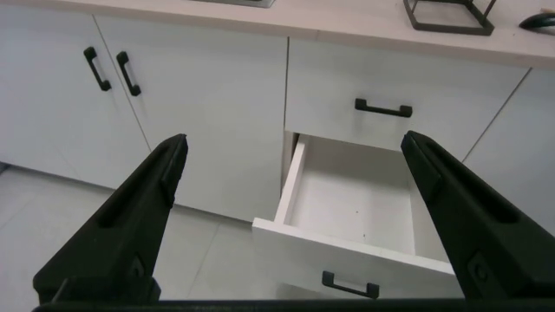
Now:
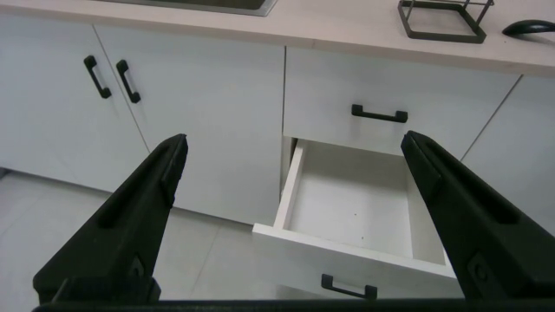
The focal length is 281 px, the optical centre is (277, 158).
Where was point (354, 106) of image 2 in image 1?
[357, 100]
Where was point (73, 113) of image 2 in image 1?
[72, 107]
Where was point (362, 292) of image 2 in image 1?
[364, 290]
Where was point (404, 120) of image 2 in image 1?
[409, 115]
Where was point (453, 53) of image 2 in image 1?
[461, 45]
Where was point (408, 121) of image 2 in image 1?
[412, 116]
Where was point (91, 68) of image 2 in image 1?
[91, 60]
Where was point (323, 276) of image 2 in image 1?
[324, 273]
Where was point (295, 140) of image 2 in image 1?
[296, 135]
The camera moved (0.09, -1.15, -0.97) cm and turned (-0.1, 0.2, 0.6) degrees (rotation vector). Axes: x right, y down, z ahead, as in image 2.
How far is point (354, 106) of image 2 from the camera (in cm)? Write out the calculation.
Same point in image 1: (357, 100)
Lens distortion: small
Without the rotation = (357, 100) rotated by (0.1, -0.2, -0.6) degrees = (355, 99)
Parallax in y = 99 − 106 = -7 px, too small to triangulate
Depth by eye ≈ 52.8 cm
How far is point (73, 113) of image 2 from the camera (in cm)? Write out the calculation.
Same point in image 1: (72, 107)
Lens distortion: small
Without the rotation = (72, 107) rotated by (0.1, -0.2, -0.6) degrees = (70, 109)
Parallax in y = 109 − 113 = -4 px, too small to triangulate
Depth by eye ≈ 74.7 cm
